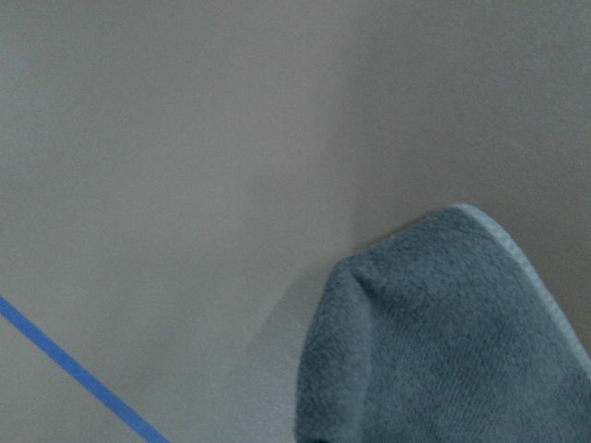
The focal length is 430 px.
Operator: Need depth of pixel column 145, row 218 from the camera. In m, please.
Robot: 0.208
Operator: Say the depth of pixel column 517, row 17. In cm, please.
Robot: 15.5
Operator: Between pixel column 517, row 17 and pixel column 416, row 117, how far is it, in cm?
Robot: 4.9
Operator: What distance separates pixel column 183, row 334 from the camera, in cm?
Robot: 21.5
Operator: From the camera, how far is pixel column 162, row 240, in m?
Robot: 0.208
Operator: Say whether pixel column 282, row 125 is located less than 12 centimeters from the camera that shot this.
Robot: No
